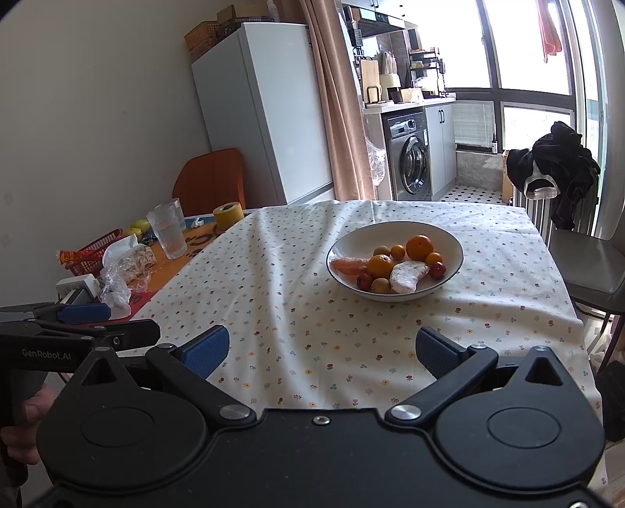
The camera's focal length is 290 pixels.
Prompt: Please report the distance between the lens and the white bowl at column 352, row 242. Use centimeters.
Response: About 48.6 cm

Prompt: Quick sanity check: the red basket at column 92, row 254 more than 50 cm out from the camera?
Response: Yes

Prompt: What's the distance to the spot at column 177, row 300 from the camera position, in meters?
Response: About 0.482 m

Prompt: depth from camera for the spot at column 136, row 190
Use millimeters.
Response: About 1216 mm

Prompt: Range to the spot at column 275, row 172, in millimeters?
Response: About 1208 mm

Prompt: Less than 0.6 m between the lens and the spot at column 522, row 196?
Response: No

